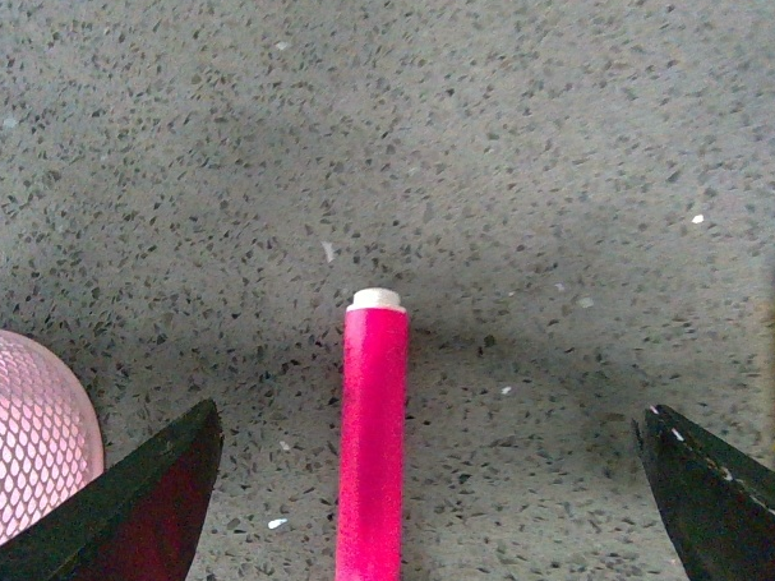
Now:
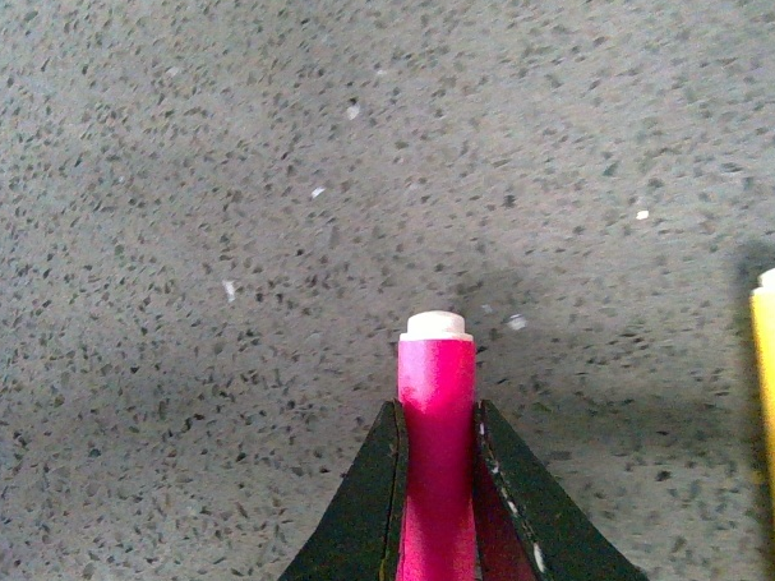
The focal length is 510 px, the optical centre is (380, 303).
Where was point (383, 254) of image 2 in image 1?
[471, 232]
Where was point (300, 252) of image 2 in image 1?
[396, 223]
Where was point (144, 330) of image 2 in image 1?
[246, 280]
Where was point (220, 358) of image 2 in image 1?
[317, 311]
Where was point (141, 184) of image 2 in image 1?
[247, 147]
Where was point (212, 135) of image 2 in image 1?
[317, 109]
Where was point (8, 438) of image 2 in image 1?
[111, 369]
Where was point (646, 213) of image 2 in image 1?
[701, 218]
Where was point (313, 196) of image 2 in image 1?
[410, 173]
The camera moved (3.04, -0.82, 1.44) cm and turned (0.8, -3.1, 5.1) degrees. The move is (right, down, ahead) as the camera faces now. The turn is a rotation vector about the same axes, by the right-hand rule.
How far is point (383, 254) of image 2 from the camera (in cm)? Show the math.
In image 1: (471, 232)
Lens distortion: small
Corrected for the turn = (471, 232) rotated by (-0.8, 3.1, -5.1) degrees = (493, 229)
Parallax in x = 493 - 383 = 110 px
Pixels from centre = 493 - 380 = 113 px
Depth = (focal length * move right - pixels from centre * move ahead) / parallax = (510 * 3.04 - 113 * 1.44) / 110 = (1550.4 - 162.72) / 110 = 1387.68 / 110 = 12.6 cm
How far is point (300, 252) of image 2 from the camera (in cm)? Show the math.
In image 1: (396, 223)
Lens distortion: small
Corrected for the turn = (396, 223) rotated by (-0.8, 3.1, -5.1) degrees = (417, 228)
Parallax in x = 417 - 300 = 117 px
Pixels from centre = 417 - 380 = 37 px
Depth = (focal length * move right - pixels from centre * move ahead) / parallax = (510 * 3.04 - 37 * 1.44) / 117 = (1550.4 - 53.28) / 117 = 1497.12 / 117 = 12.8 cm
